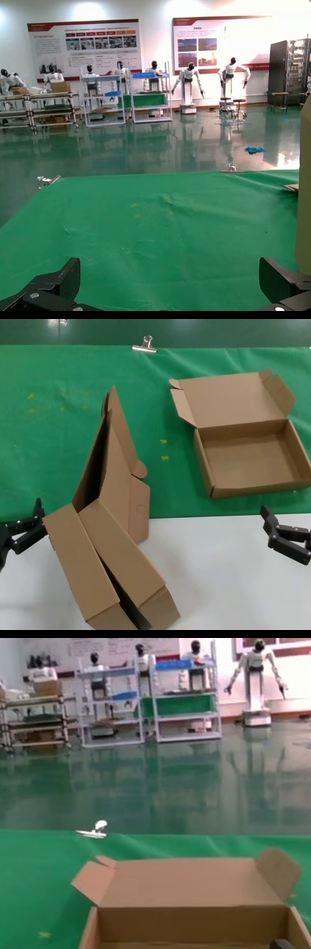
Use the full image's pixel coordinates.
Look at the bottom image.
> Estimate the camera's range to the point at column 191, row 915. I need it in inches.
The point at column 191, row 915 sits about 20.5 inches away.
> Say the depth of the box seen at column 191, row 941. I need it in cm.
53.3 centimetres.
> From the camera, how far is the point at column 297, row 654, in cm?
It's roughly 569.8 centimetres from the lens.
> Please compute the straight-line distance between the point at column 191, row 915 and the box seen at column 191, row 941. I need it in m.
It's about 0.038 metres.
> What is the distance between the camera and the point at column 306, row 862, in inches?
Depth: 28.6 inches.
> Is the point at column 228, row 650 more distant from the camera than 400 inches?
No.
